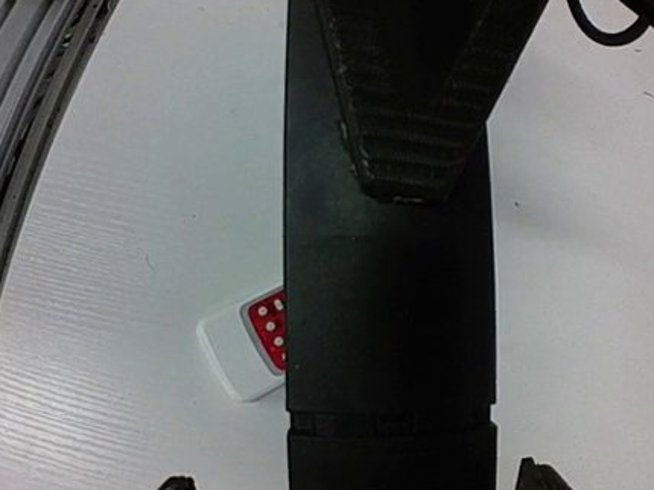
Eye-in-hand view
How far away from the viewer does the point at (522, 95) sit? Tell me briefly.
It's roughly 41.9 cm from the lens.
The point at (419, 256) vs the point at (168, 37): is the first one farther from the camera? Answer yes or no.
No
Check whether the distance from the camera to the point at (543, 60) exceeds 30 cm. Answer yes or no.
Yes
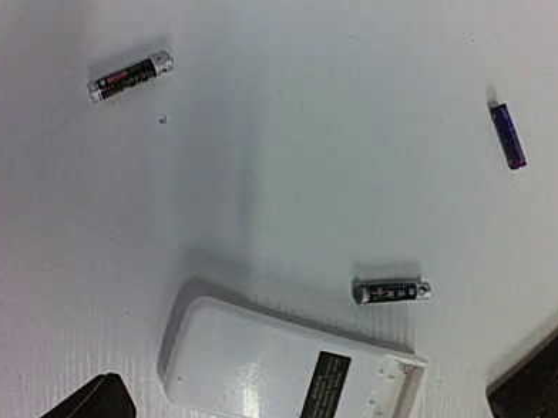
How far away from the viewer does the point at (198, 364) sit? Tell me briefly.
It's roughly 21.3 cm from the lens.
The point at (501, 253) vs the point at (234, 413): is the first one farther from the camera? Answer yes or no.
Yes
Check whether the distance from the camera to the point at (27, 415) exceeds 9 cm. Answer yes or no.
Yes
